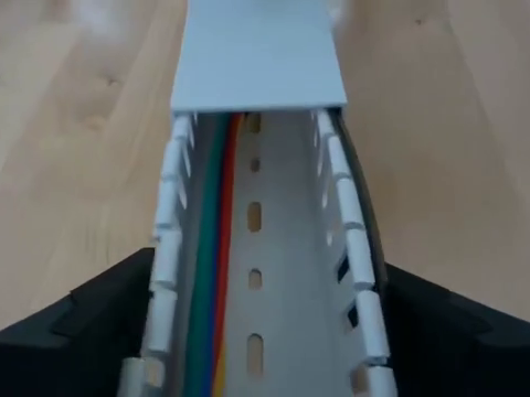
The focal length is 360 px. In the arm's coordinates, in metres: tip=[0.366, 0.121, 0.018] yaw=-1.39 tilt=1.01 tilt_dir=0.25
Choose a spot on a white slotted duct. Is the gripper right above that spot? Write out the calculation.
White slotted duct: at (256, 210)
Going straight down, the gripper lands at: (253, 279)
Error right in the image ~ 0.003 m
Error up in the image ~ 0.027 m
Image right, in the arm's axes = (cos(yaw), sin(yaw)) = (cos(-1.39), sin(-1.39)) = (0.180, -0.984)
Image up, in the arm's axes = (-sin(yaw), cos(yaw)) = (0.984, 0.180)
Move = error right * image right + error up * image up = 0.003 * (0.180, -0.984) + 0.027 * (0.984, 0.180) = (0.027, 0.002) m
New position = tip + move = (0.366, 0.121) + (0.027, 0.002) = (0.393, 0.123) m
Distance to move = sqrt(0.027**2 + 0.002**2) = 0.027 m
Lined up (within 0.02 m)? 0.027 >= 0.02, so no
